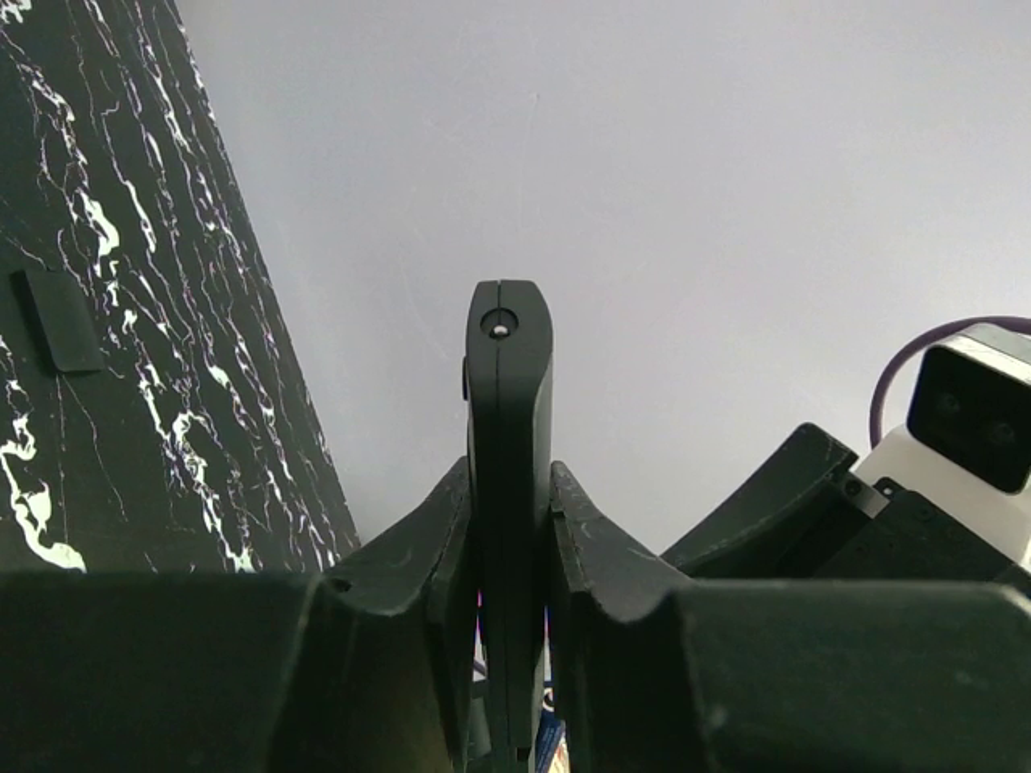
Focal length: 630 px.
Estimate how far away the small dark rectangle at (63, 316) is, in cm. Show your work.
True span ≈ 5.8 cm
Endpoints: (49, 272), (82, 373)
Span in the image = √((82 - 49)² + (373 - 272)²) = 106 px
Depth = focal length · true span / span in the image = 630 · 5.8 / 106 = 34.5 cm
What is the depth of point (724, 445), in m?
0.779
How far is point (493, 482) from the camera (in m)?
0.095
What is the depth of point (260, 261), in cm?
65.2
